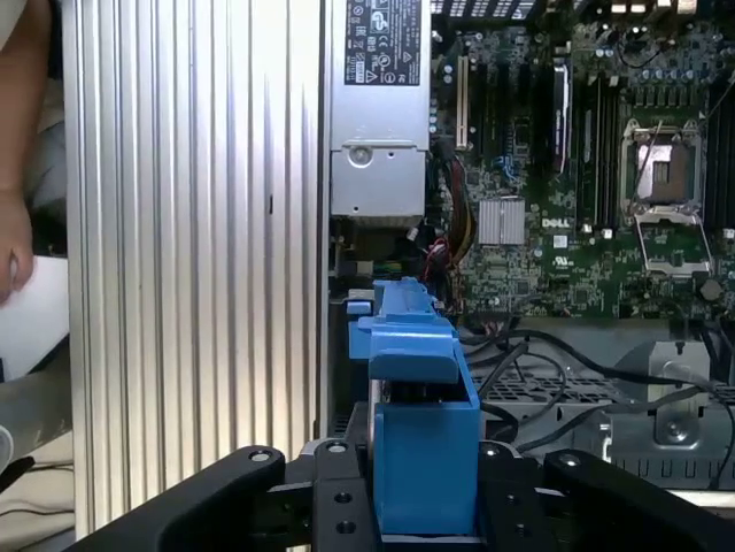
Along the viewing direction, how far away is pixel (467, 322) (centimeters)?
From the lens, pixel (467, 322) is about 45.4 cm away.
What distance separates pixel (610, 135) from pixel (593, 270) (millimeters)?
The direct distance between pixel (610, 135) and pixel (593, 270) works out to 131 mm.
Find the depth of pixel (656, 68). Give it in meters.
The camera sees pixel (656, 68) at a depth of 0.434 m.
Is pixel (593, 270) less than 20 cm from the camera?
no
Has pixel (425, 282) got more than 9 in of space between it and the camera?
yes
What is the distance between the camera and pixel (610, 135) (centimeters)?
Pixel (610, 135) has a depth from the camera of 43.4 cm.
